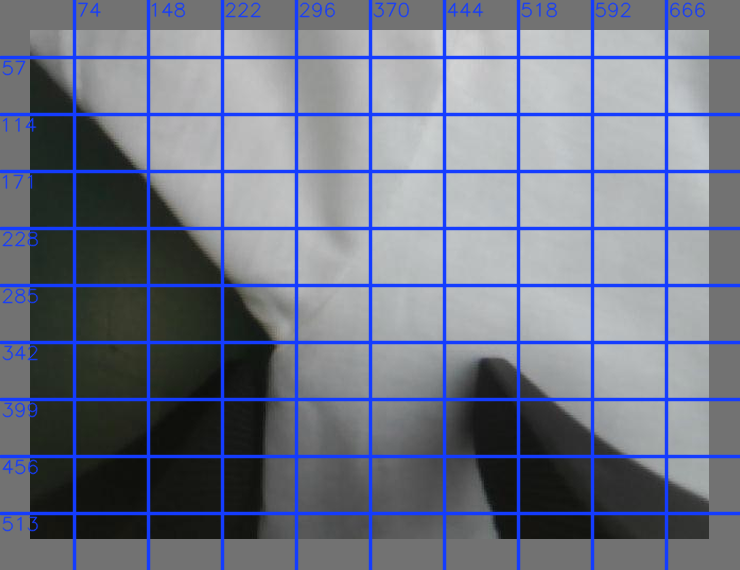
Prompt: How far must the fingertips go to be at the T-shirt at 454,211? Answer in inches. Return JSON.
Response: {"result_in": 1.8}

